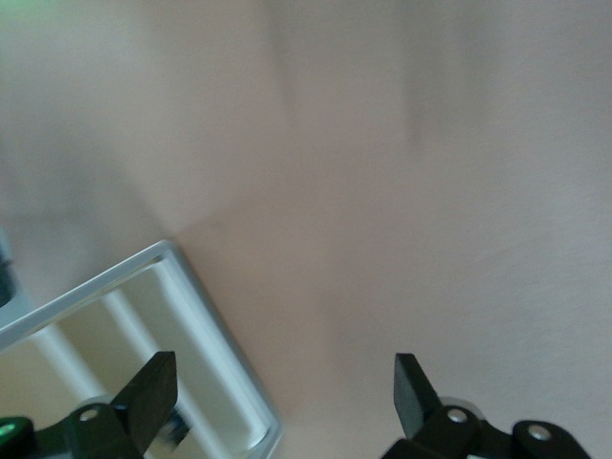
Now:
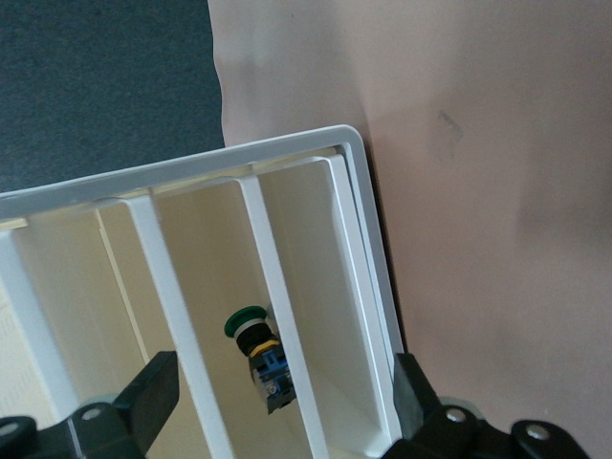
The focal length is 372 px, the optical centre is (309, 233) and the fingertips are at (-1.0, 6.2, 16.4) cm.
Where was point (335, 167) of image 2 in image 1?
[165, 267]
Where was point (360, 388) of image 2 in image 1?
[234, 415]
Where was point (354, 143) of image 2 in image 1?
[173, 249]
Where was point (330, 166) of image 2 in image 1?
[161, 267]
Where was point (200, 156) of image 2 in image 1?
[76, 289]
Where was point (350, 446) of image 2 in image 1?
[239, 448]
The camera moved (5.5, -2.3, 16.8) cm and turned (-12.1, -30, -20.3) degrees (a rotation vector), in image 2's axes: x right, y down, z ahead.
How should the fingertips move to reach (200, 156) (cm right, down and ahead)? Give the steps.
Match in image 1: (76, 289)
Lens distortion: small
Without the rotation = (76, 289) rotated by (12.1, 30, 20.3) degrees = (301, 167)
Disparity in x = 301 − 200 = 101 px
Pixels from centre = 301 − 309 = -8 px
Depth = (focal length × move right − pixels from centre × move ahead) / disparity = (372 × 5.5 − (-8) × 16.8) / 101 = (2046 − (-134.4)) / 101 = 2180.4 / 101 = 21.6 cm
Right of the camera = (x − centre x) × depth / focal length = (200 − 309) × 21.6 / 372 = -6.3 cm
Down from the camera = (y − centre y) × depth / focal length = (156 − 233) × 21.6 / 372 = -4.5 cm
Offset = (right, down, depth) − fingertips = (-6.3, -4.5, 21.6) − (-1.0, 6.2, 16.4) = (-5.3, -10.7, 5.2) cm
Between the fingers? no
